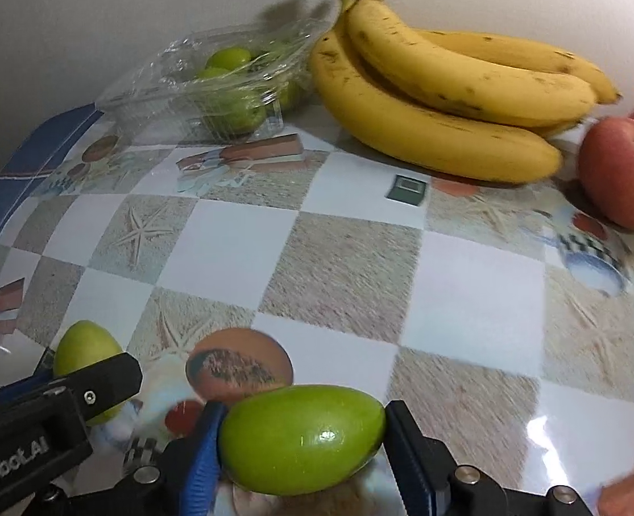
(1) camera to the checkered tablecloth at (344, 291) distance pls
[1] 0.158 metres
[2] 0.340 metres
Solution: 1
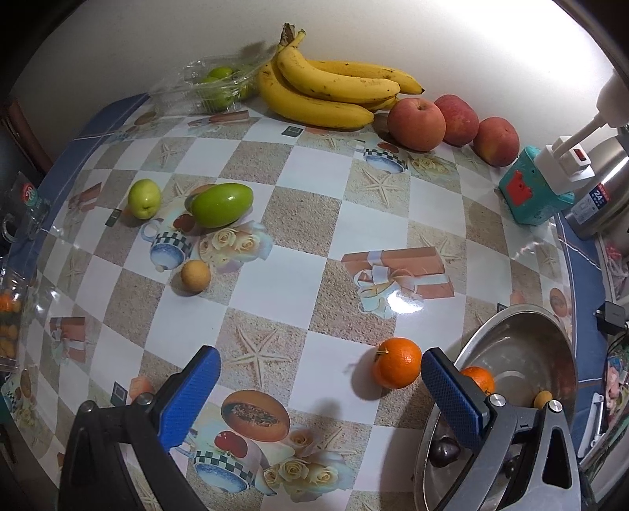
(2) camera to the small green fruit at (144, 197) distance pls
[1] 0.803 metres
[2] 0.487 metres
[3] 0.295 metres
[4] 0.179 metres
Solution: 4
